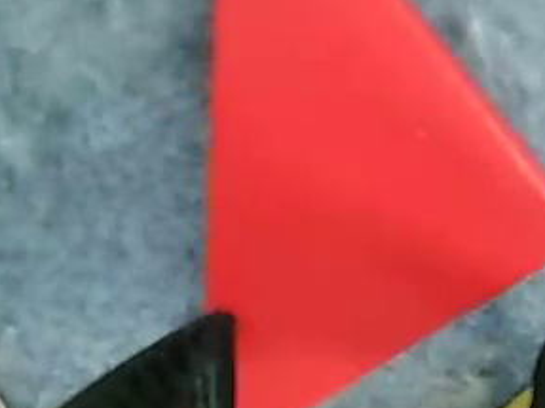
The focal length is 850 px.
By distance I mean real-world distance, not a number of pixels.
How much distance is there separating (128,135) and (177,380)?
1.32 inches

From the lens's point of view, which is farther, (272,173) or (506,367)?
(506,367)

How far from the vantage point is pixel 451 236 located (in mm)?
112

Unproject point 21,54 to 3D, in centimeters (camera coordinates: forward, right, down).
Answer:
(11.2, -3.3, -2.0)

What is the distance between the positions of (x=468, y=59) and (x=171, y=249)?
4.9 centimetres

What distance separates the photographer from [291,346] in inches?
4.79

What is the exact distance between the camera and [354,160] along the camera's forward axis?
10.9 cm

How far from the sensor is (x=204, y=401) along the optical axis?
0.11 m

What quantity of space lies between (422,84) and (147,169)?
0.04m

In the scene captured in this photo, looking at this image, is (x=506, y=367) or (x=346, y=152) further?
(x=506, y=367)

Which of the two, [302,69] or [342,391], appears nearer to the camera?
[302,69]

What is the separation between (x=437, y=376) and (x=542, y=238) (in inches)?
1.30

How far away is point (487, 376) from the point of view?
13.3 centimetres

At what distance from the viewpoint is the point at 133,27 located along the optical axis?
0.11 m

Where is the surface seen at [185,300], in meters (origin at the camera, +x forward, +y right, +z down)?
(0.128, -0.013, 0.014)

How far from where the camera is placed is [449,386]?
0.13 meters

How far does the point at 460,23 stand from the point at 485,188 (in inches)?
0.84

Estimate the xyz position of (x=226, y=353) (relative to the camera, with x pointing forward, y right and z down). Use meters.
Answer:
(0.113, -0.006, 0.020)

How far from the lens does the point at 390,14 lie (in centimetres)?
9.9

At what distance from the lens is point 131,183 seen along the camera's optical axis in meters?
0.12
